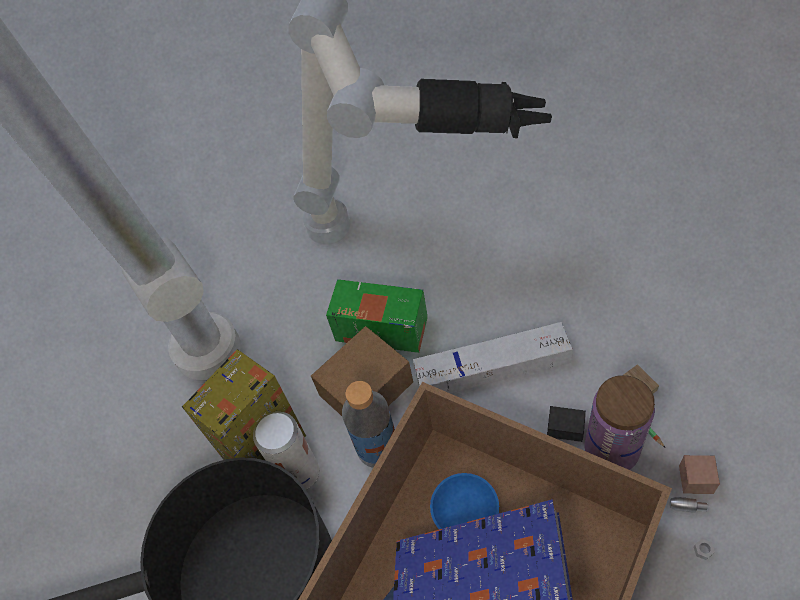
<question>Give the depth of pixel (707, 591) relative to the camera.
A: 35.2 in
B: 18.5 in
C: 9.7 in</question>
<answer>A</answer>
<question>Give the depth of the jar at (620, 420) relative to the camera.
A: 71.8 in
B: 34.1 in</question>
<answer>B</answer>
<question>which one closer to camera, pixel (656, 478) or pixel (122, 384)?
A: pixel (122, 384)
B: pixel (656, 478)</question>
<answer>B</answer>
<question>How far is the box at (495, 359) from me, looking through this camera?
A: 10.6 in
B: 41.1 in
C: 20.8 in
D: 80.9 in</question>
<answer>B</answer>
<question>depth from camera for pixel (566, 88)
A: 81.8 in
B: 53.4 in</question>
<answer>B</answer>
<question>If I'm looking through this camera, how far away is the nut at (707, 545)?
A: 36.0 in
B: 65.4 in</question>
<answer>A</answer>
